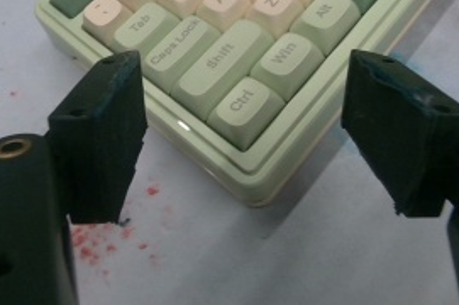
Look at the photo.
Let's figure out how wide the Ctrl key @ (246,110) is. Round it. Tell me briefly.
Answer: For the Ctrl key @ (246,110), the width is 2 cm.
